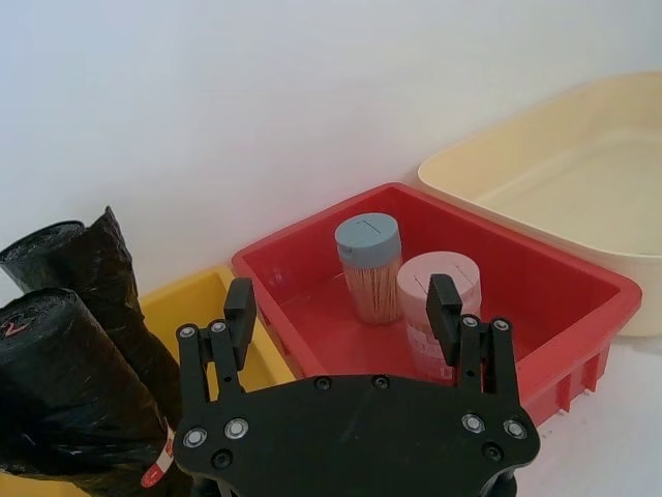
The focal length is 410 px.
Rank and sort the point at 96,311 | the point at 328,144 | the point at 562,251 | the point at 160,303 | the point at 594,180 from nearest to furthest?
the point at 96,311
the point at 562,251
the point at 160,303
the point at 328,144
the point at 594,180

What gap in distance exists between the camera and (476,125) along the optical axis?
0.488m

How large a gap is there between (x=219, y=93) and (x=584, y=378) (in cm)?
33.6

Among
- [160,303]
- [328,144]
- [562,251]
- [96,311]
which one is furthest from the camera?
[328,144]

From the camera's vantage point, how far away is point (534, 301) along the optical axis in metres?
0.299

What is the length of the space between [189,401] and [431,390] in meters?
0.073

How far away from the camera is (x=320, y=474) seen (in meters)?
0.093

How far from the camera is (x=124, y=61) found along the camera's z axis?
0.948 feet

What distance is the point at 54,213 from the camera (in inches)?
11.58

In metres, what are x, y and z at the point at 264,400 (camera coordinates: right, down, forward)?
(-0.018, 0.041, 0.111)

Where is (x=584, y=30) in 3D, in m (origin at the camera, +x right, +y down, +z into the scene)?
(0.335, -0.289, 0.529)

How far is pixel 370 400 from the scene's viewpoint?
0.111 m

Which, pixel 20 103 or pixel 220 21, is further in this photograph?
pixel 220 21

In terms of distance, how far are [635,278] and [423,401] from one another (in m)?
0.220

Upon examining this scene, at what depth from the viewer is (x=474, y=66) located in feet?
1.497

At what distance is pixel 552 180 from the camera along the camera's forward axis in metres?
0.532

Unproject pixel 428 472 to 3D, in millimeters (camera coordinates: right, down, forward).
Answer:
(23, 51, 93)

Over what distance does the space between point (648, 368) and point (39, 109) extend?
17.98 inches

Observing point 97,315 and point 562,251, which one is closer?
point 97,315

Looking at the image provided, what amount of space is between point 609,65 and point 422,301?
1.877ft

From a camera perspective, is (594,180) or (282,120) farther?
(594,180)

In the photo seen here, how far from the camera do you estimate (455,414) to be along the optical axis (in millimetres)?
106

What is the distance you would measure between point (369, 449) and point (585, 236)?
0.417m
